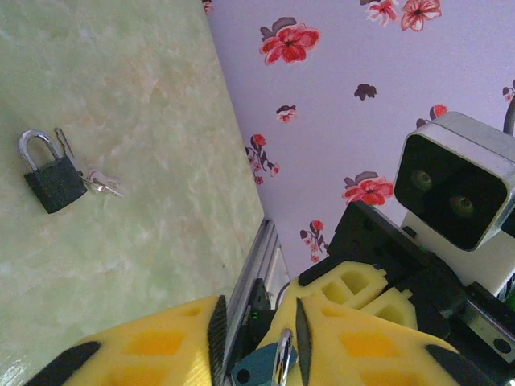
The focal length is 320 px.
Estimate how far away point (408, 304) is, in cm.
12.8
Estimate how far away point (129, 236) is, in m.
0.275
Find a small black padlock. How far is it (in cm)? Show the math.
Location: (56, 184)
Opposite edges: (23, 134), (70, 202)
Span in pixels = √((70 - 23)² + (202 - 134)²) = 83 px
Real span ≈ 4.9 cm
Depth = focal length × real span / span in pixels = 320 × 4.9 / 83 = 18.9 cm
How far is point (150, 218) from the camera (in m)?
0.307
